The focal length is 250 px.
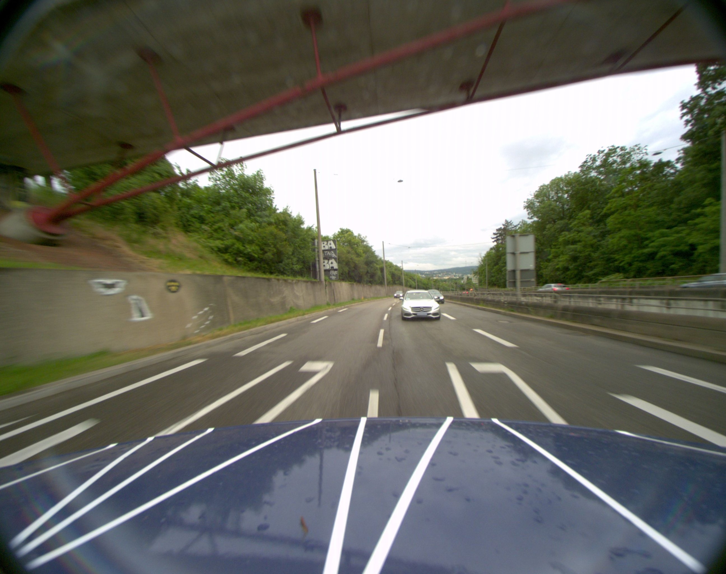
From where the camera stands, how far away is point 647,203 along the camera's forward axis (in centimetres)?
2930

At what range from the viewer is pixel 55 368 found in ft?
16.2

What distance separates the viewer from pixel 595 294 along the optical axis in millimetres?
19721

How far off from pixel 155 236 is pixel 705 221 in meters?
40.3

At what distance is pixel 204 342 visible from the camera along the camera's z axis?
7901 millimetres

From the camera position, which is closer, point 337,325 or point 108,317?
point 108,317

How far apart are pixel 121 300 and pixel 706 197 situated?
44047 mm

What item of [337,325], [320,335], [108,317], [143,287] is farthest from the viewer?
[337,325]

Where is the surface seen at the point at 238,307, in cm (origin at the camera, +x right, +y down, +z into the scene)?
(-527, 74, 1069)

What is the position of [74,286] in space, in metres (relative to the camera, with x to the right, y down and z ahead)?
(-6.22, -0.06, 5.48)

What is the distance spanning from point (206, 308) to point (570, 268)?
47.7 meters

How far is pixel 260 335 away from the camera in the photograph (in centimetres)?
945

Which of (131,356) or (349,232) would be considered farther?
(349,232)

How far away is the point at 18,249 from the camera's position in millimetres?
6576

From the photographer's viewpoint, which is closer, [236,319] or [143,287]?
[143,287]

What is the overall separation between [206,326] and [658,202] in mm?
44251

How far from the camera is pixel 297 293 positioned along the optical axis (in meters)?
16.4

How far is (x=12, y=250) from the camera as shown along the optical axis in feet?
21.1

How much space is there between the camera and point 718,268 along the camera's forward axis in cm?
1859

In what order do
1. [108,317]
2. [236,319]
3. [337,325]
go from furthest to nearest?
[337,325], [236,319], [108,317]

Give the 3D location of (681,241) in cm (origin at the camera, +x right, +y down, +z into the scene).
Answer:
(2868, -435, 2310)

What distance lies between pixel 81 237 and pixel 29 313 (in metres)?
6.26

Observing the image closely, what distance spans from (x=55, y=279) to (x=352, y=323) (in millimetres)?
9319
